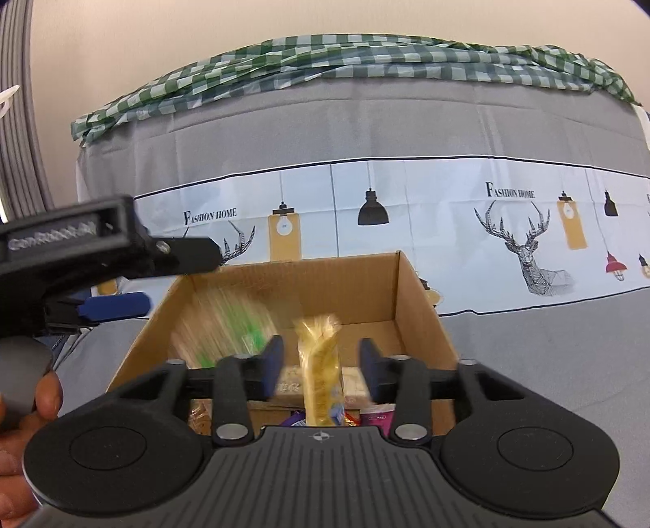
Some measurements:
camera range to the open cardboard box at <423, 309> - 277 mm
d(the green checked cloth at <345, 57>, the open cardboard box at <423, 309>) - 505 mm
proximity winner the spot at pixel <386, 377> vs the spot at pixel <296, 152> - the spot at pixel <386, 377>
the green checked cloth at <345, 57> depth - 485 mm
